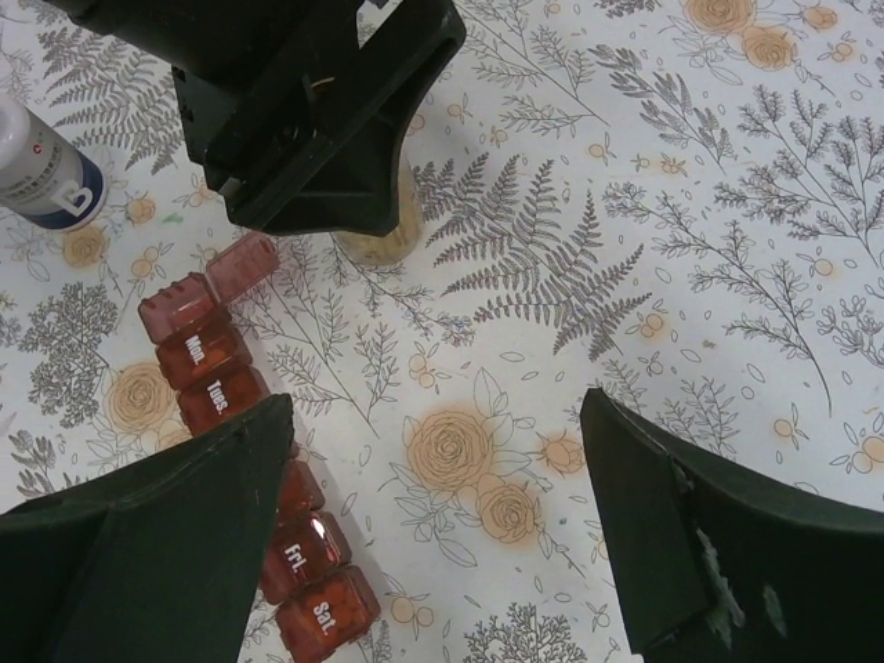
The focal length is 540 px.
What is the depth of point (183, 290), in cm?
28.5
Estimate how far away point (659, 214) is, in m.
0.30
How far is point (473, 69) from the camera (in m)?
0.33
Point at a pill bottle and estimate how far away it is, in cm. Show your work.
Location: (50, 185)
Opposite edges: (7, 206), (62, 138)
Apparent size = sqrt((62 - 7)^2 + (206 - 138)^2) = 87 px
True size ≈ 4.7 cm
Depth = focal length * true size / apparent size = 540 * 4.7 / 87 = 29.2 cm
